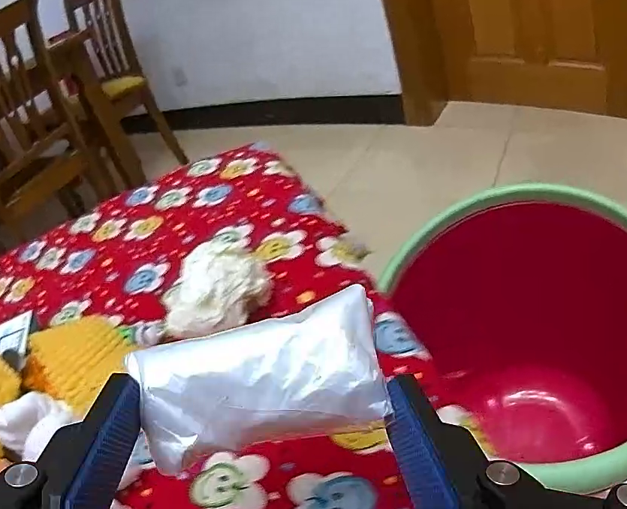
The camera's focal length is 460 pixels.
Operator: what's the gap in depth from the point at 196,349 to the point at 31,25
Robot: roughly 89.5 cm
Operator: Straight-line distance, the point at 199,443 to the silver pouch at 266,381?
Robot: roughly 2.3 cm
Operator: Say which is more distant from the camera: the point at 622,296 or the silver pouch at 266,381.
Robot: the point at 622,296
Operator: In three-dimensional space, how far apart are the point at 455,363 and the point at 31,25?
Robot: roughly 132.1 cm
